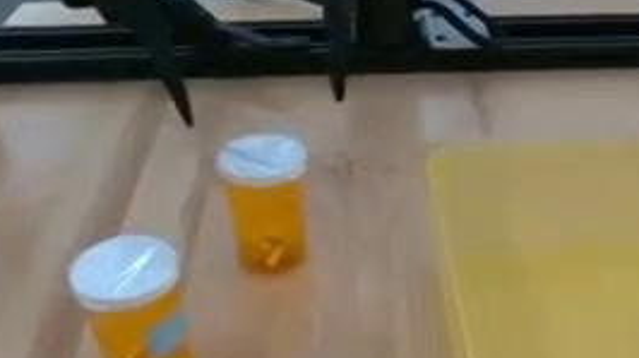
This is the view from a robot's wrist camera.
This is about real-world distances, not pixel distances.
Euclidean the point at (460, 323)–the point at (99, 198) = 29.1 cm.
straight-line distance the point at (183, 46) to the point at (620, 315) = 42.3 cm.
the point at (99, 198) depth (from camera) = 51.7 cm.
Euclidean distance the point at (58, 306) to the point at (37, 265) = 4.3 cm.
